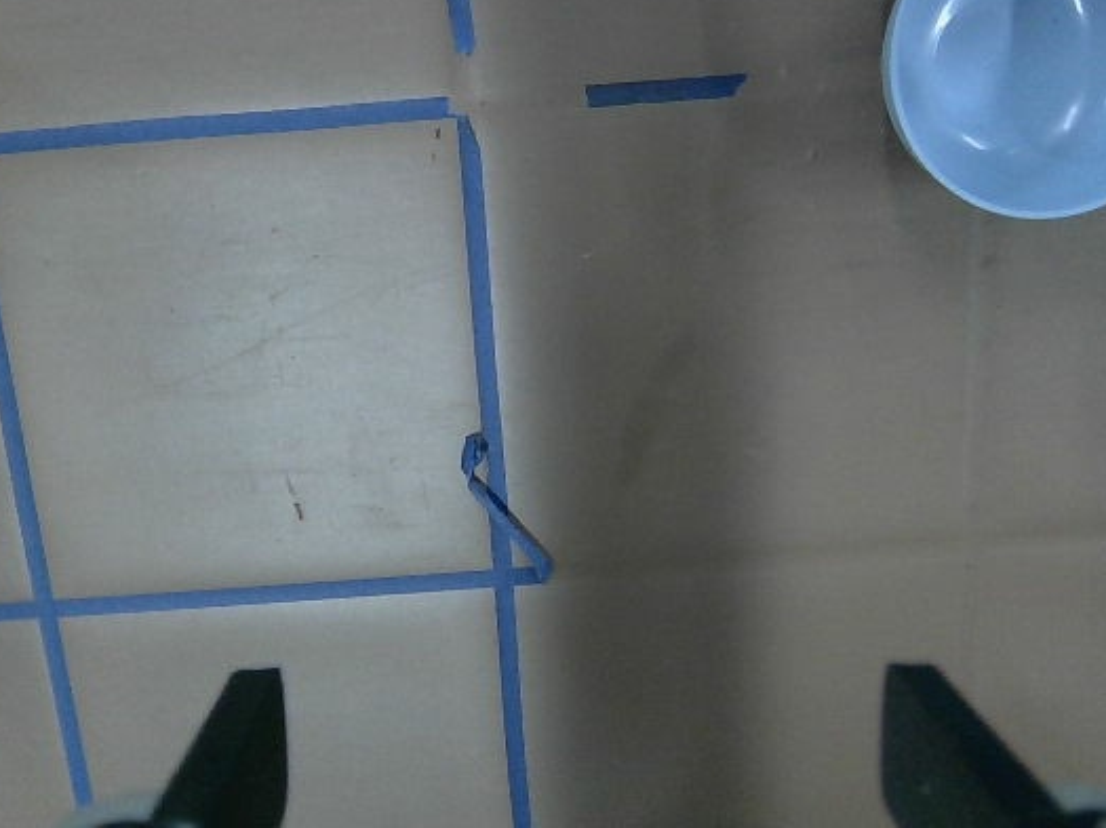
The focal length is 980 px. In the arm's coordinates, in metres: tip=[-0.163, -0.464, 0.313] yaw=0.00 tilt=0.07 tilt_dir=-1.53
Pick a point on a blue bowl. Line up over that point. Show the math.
Blue bowl: pixel (1035, 43)
Spot straight below the gripper: (541, 326)
Offset right in the picture ≈ 0.223 m
Offset up in the picture ≈ 0.126 m
Picture right, in the arm's axes = (cos(yaw), sin(yaw)) = (cos(0.00), sin(0.00)) = (1.000, 0.000)
Picture up, in the arm's axes = (-sin(yaw), cos(yaw)) = (0.000, 1.000)
Move = offset right × picture right + offset up × picture up = 0.223 × (1.000, 0.000) + 0.126 × (0.000, 1.000) = (0.223, 0.126) m
New position = tip + move = (-0.163, -0.464) + (0.223, 0.126) = (0.060, -0.338) m
Length of the move = √(0.223² + 0.126²) = 0.256 m
Lined up before moving (within 0.02 m)? 0.256 ≥ 0.02, so no
